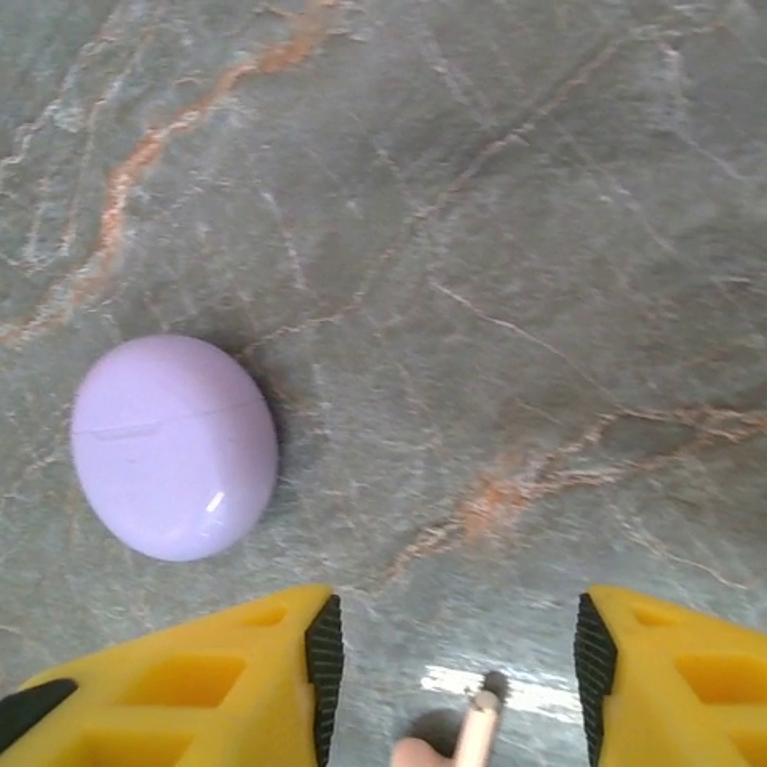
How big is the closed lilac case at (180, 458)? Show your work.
Actual size ≈ 4.7 cm
Opposite edges: (123, 343), (224, 546)
Size in the image = √((224 − 123)² + (546 − 343)²) = 227 px
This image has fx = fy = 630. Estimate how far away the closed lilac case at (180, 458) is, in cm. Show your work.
Distance from the camera = focal length × actual size ÷ size in the image = 630 × 4.7 ÷ 227 = 13.0 cm
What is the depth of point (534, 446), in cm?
11.7
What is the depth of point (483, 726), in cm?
12.7
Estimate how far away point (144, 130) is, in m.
0.142
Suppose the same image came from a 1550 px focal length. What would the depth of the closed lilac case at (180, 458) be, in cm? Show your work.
Distance from the camera = focal length × actual size ÷ size in the image = 1550 × 4.7 ÷ 227 = 32.1 cm
